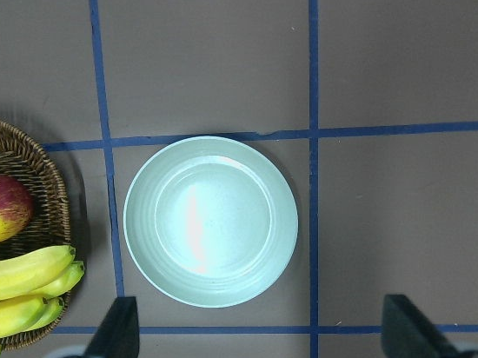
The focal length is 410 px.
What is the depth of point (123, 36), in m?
0.450
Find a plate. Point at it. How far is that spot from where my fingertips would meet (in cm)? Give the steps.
Where the fingertips would meet: at (259, 304), depth ≈ 15.9 cm
Plate: at (210, 222), depth ≈ 47.4 cm
Ahead = object depth - fingertip depth = 47.4 - 15.9 = 31.5 cm
Right of the fingertips ≈ -3.5 cm
Down from the fingertips ≈ -1.9 cm
Distance = √(ahead² + right² + down²) = √(31.5² + (-3.5)² + (-1.9)²) = 31.8 cm
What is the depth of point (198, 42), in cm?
44.5
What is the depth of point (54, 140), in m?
0.477
